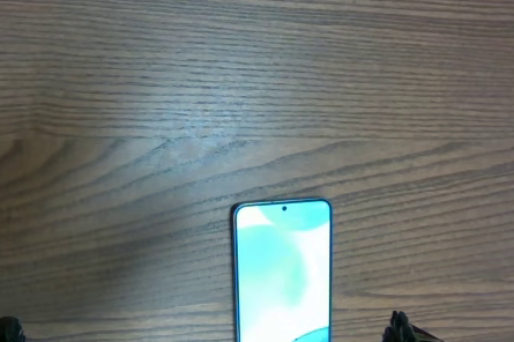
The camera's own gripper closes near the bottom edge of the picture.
What side-to-side motion aligns the claw with the phone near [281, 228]?
[A] left: 52 mm [B] right: 52 mm
B
How far ahead, along the approach direction, is the phone from the gripper fingers?
[A] 166 mm [B] 51 mm [C] 76 mm [D] 112 mm
A
